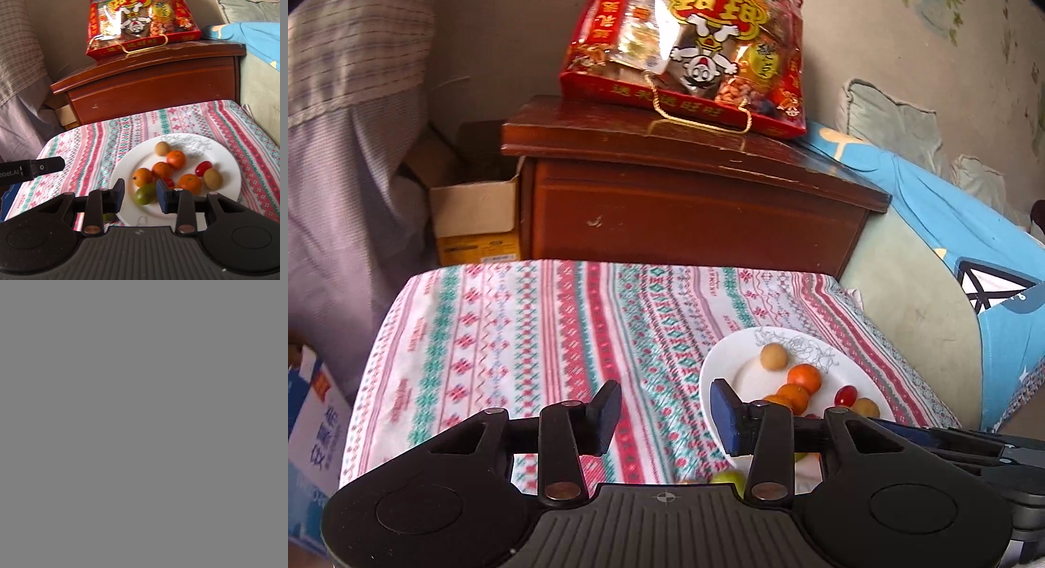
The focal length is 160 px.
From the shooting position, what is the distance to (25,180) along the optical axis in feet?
0.37

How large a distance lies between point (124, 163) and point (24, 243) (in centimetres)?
24.9

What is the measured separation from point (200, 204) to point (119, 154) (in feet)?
0.82

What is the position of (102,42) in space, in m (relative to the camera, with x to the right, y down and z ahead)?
(-0.132, -0.346, 0.484)

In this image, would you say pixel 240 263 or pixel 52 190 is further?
pixel 52 190

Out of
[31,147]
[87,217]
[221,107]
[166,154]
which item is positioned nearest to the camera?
[87,217]

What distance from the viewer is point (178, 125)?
36.0cm

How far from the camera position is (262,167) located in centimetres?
20.4

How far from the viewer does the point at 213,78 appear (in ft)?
1.13

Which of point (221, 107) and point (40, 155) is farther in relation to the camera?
point (40, 155)

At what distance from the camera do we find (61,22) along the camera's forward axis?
1.858 feet

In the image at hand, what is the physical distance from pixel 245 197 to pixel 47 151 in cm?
47.8

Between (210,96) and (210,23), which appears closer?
(210,96)

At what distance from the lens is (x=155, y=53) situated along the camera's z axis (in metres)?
0.31

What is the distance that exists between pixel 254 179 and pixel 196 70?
267mm

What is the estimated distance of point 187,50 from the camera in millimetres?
298

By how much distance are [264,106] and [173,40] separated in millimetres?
356

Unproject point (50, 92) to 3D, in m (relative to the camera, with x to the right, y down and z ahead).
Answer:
(-0.387, -0.209, 0.600)

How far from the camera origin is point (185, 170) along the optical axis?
0.824 feet

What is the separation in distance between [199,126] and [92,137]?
10.51 inches

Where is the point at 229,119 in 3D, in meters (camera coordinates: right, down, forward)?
(0.203, -0.047, 0.324)

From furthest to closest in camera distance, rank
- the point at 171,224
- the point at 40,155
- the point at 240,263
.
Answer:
the point at 40,155, the point at 171,224, the point at 240,263

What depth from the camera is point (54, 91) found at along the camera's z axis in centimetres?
36.8
